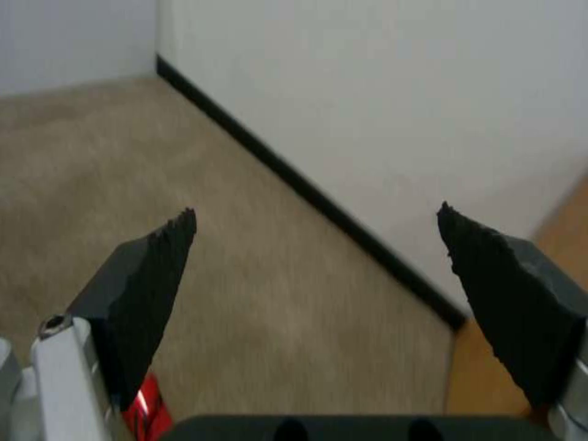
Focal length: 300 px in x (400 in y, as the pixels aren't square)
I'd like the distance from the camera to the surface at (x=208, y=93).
~0.980 meters.

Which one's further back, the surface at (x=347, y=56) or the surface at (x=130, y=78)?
The surface at (x=130, y=78).

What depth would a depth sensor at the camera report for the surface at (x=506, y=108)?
~0.574 meters.

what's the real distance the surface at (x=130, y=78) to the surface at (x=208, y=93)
~0.250 meters.

